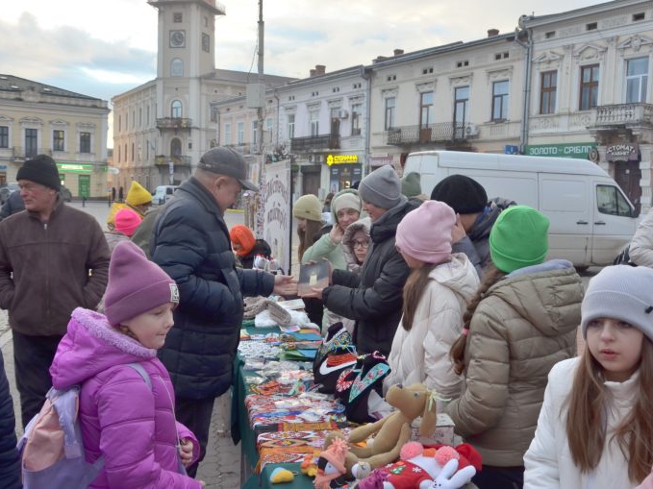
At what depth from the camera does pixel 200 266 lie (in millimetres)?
3126

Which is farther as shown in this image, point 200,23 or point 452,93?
point 200,23

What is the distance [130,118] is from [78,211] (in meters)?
73.7

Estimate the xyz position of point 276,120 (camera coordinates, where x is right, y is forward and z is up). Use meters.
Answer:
(-3.47, 42.06, 8.61)

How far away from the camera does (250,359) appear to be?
407cm

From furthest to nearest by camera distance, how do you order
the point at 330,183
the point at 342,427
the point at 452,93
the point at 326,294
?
1. the point at 330,183
2. the point at 452,93
3. the point at 326,294
4. the point at 342,427

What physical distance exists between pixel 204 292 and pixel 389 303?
1.02 m

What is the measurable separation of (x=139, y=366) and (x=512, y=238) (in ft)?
5.26

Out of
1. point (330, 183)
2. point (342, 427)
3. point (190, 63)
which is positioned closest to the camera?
point (342, 427)

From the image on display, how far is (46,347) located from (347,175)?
1281 inches

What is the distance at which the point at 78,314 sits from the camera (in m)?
2.12

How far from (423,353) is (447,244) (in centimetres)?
53

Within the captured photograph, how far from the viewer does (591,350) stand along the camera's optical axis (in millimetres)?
1936

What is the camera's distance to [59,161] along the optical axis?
60.3m

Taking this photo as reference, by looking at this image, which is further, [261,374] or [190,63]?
[190,63]

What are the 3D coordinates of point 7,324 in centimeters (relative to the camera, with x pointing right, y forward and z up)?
(-465, 873, -116)

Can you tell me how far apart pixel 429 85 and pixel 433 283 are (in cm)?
2941

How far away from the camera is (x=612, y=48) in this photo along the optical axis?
2329 cm

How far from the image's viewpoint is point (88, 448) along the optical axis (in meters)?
2.01

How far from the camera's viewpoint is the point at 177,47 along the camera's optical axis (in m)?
62.3

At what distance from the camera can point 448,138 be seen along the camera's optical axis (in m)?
29.8

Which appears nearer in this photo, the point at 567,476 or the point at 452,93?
the point at 567,476

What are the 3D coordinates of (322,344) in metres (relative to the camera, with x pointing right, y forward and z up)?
(-0.02, 3.56, -0.59)
